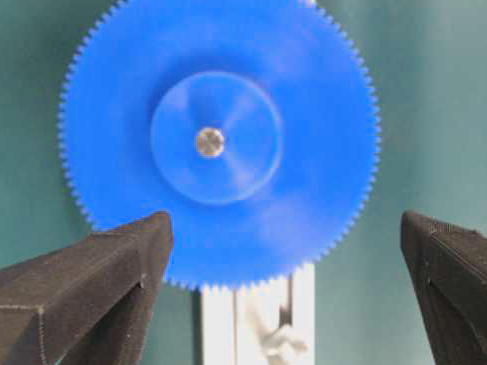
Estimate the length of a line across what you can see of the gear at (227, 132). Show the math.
True size ~ 15.0 cm
Opposite edges: (89, 33), (352, 222)
Apparent size = sqrt((352 - 89)**2 + (222 - 33)**2) = 324 px
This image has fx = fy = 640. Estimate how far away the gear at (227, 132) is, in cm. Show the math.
Depth = focal length * true size / apparent size = 640 * 15.0 / 324 = 29.6 cm
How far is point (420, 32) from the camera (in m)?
0.344
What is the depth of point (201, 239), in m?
0.306
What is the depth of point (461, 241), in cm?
13.0
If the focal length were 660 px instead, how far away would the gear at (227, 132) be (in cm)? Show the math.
Depth = focal length * true size / apparent size = 660 * 15.0 / 324 = 30.6 cm
